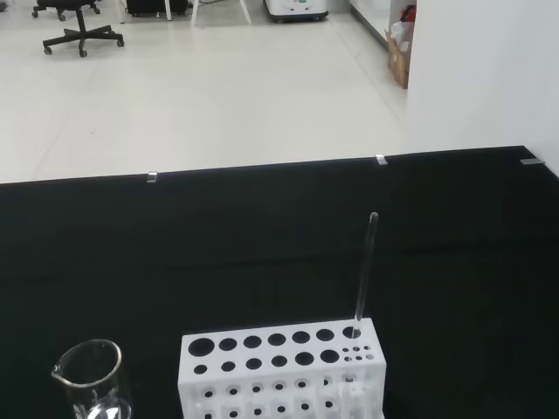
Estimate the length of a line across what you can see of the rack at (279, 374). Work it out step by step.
Physical size ~ 22.8 cm
Edge pixels: (179, 368), (384, 368)
Size in the image = 384 - 179 = 205 px
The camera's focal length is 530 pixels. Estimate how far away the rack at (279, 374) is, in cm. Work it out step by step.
Depth = focal length * physical size / size in the image = 530 * 22.8 / 205 = 58.9 cm
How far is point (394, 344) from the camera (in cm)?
72.9
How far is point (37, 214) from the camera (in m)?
1.03
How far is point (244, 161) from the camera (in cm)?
277.6
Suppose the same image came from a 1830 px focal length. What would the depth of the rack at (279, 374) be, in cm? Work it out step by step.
Depth = focal length * physical size / size in the image = 1830 * 22.8 / 205 = 203.5 cm
